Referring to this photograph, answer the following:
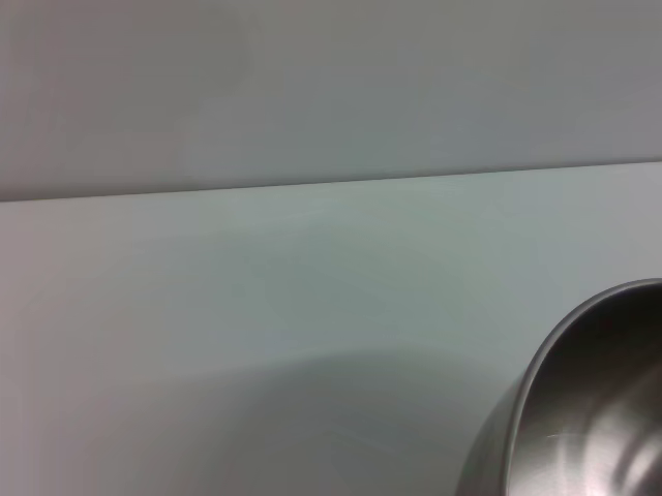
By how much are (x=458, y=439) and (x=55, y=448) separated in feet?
0.60

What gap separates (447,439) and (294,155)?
0.593 feet

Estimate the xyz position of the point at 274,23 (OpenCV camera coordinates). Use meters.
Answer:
(-0.023, -0.108, 0.300)

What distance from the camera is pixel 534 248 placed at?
1.278ft

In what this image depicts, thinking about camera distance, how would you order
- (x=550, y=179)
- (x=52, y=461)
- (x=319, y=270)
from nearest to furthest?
1. (x=52, y=461)
2. (x=319, y=270)
3. (x=550, y=179)

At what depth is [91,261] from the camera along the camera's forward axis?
0.33 m

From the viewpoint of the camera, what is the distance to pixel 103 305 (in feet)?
1.03

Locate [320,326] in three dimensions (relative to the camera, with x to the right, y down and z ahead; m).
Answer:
(-0.002, 0.040, 0.329)

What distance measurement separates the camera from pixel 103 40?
0.29 m

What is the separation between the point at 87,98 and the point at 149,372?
5.33 inches

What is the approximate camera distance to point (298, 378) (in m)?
0.31

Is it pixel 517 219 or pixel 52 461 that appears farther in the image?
pixel 517 219

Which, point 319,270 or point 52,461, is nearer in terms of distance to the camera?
point 52,461

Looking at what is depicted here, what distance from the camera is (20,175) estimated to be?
0.34 meters

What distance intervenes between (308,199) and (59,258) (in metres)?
0.14

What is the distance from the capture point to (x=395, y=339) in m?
0.33

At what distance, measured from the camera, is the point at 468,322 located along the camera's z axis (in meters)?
0.35
